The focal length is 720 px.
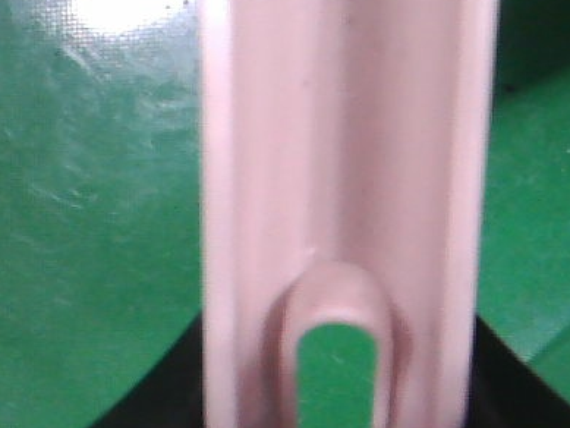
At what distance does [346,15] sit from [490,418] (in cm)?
6.0

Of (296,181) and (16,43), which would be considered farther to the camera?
(16,43)

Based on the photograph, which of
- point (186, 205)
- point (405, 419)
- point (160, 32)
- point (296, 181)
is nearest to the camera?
point (405, 419)

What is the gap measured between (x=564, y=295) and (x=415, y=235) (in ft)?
0.379

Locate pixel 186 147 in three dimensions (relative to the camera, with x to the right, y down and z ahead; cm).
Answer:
(-2.5, -1.7, 18.5)

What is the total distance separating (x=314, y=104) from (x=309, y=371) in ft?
0.392

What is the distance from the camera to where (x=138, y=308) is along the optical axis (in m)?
0.219

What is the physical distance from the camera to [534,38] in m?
0.157

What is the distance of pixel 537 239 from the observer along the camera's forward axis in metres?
0.189

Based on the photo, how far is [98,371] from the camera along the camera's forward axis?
0.237 metres

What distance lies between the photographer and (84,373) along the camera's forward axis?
238 mm

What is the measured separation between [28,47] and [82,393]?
0.395 feet

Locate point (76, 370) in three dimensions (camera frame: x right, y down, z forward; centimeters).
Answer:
(-6.5, 4.8, 23.7)

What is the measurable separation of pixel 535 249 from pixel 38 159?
0.432ft

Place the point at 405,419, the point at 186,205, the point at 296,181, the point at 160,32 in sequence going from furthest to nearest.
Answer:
the point at 186,205 > the point at 160,32 > the point at 296,181 > the point at 405,419

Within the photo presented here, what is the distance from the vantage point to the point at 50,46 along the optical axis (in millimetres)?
170

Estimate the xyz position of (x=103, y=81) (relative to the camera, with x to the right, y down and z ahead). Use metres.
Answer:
(-0.043, -0.032, 0.175)

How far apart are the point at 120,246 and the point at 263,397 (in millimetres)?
125

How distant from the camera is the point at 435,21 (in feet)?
0.341

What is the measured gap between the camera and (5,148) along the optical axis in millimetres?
189

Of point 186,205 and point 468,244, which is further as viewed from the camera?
point 186,205

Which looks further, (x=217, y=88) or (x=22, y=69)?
(x=22, y=69)

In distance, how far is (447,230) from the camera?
0.098 m
